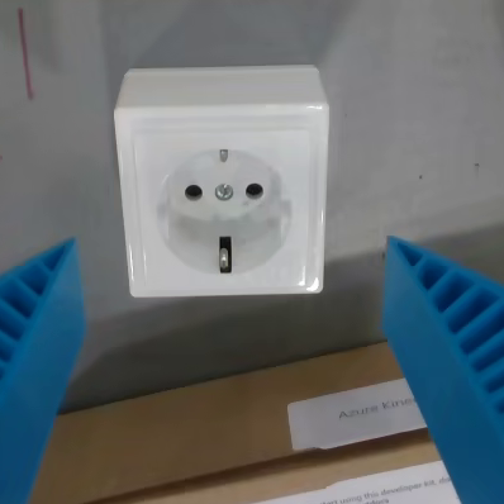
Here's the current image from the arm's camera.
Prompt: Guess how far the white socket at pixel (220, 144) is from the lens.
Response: 22 cm.

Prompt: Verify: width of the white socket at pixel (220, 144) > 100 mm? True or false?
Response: False.

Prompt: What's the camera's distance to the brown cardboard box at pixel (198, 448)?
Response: 27 cm.

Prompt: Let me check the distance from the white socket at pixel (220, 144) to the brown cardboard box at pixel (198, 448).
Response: 11 cm.

